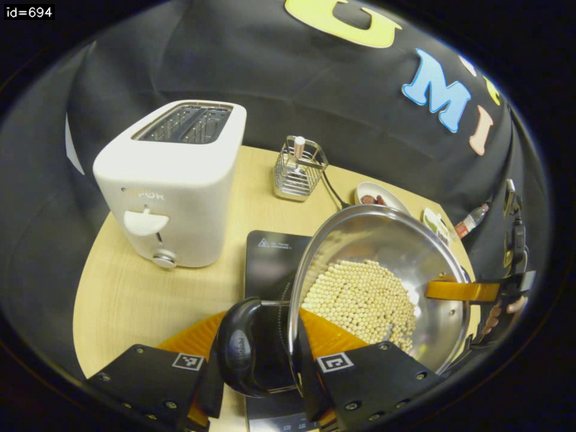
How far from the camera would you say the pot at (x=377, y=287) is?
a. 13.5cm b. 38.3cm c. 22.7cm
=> c. 22.7cm
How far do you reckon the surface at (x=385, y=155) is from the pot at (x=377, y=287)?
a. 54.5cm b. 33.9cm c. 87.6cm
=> a. 54.5cm
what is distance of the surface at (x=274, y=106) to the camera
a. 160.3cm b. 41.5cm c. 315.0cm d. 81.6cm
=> b. 41.5cm
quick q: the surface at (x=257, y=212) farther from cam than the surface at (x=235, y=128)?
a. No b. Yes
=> b. Yes
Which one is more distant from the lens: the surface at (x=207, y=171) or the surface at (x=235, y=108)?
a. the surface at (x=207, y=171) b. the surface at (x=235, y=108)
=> b. the surface at (x=235, y=108)
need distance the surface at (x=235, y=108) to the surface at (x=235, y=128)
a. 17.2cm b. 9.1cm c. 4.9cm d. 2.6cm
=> b. 9.1cm
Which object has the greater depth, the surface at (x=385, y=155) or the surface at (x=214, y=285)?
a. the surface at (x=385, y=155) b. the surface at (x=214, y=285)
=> a. the surface at (x=385, y=155)
